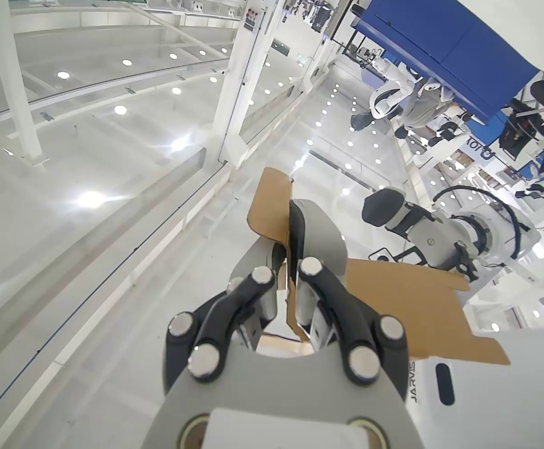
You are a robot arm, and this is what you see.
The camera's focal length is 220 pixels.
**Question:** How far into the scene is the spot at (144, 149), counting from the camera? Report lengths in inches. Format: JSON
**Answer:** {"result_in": 158.1}

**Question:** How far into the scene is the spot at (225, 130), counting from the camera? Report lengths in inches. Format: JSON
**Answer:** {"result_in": 191.9}

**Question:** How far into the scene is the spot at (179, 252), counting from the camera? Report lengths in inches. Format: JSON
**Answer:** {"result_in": 143.7}

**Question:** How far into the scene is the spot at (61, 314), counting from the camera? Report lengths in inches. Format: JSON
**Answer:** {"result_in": 100.6}

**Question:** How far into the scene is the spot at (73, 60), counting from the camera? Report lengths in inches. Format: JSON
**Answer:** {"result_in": 147.2}

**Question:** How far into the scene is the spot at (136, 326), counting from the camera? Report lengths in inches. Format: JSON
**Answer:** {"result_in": 117.1}

